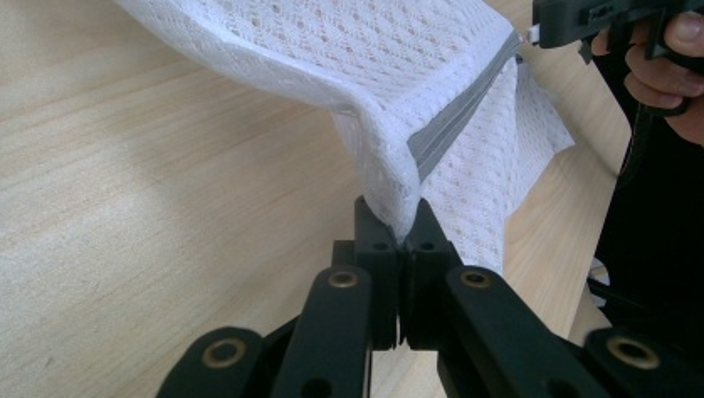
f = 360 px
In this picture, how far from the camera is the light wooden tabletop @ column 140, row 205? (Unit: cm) Approx. 10.9 cm
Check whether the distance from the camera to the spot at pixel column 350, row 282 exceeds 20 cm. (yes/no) No
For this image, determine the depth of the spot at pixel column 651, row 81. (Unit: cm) Approx. 21.3 cm
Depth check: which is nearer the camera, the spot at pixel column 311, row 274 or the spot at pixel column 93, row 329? The spot at pixel column 93, row 329
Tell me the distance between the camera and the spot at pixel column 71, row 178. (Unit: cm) Approx. 10.1 cm
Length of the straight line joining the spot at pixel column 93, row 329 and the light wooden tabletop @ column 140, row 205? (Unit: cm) Approx. 3.6 cm
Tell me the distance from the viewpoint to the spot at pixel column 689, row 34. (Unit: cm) Approx. 18.7 cm
